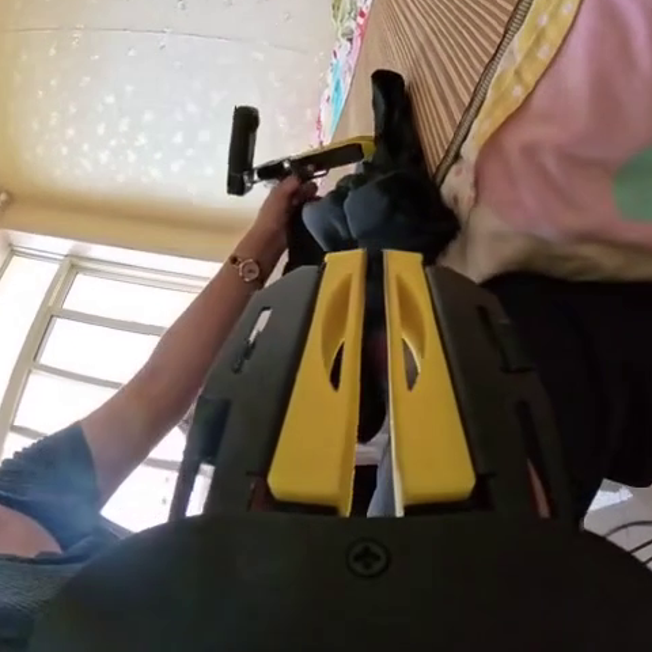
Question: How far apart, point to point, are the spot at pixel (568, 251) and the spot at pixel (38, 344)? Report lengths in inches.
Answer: My estimate is 118.8 in.

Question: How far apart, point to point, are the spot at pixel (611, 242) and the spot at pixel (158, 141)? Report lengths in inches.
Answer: My estimate is 98.0 in.

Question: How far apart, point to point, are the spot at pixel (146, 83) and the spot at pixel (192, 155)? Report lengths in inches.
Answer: My estimate is 21.4 in.

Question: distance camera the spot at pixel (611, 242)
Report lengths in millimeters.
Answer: Somewhere near 245 mm.

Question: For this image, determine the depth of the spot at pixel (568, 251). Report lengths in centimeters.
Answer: I'd say 26.1 cm.

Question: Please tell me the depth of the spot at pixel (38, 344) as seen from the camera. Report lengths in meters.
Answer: It's about 2.295 m away.

